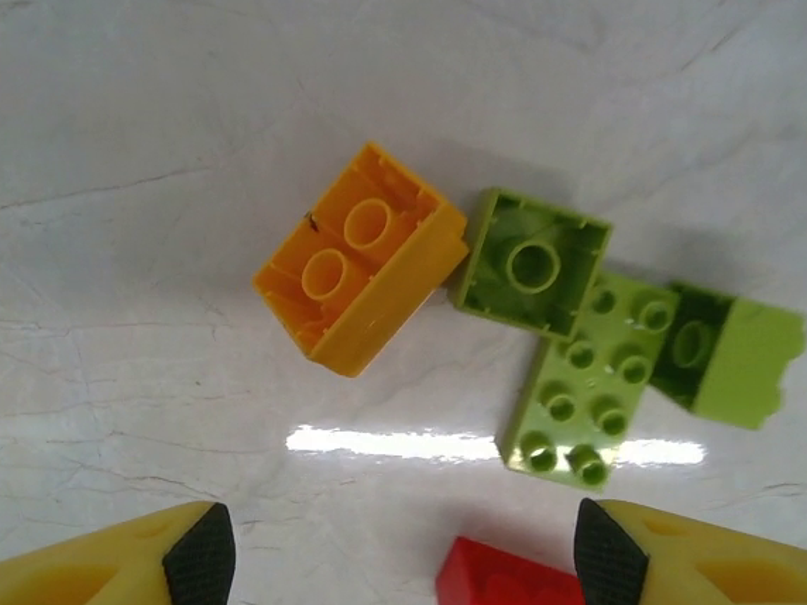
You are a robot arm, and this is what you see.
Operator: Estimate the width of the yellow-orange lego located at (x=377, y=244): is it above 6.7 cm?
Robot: No
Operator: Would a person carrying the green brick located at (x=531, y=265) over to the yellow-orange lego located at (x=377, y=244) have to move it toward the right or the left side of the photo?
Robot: Left
